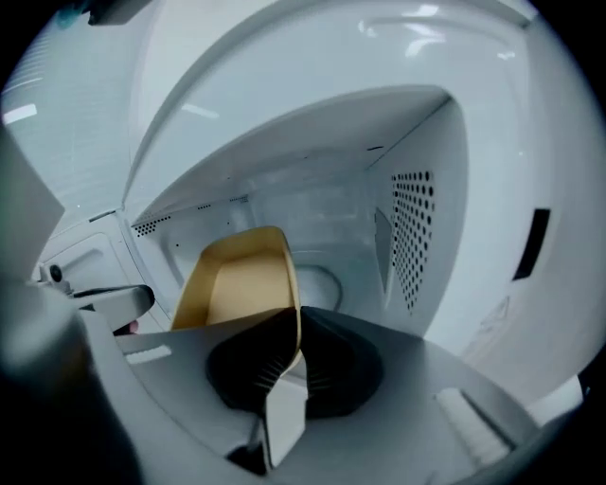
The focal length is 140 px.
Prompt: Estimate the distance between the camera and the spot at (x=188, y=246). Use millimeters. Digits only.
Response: 228

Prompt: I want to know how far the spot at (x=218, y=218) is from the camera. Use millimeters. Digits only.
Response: 291

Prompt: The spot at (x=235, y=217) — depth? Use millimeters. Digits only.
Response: 338

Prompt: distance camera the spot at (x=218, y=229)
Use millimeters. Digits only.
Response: 292

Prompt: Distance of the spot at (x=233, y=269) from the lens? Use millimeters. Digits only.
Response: 161

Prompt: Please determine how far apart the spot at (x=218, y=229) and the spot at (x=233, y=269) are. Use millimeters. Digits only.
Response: 178

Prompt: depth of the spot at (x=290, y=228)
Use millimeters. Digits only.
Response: 367

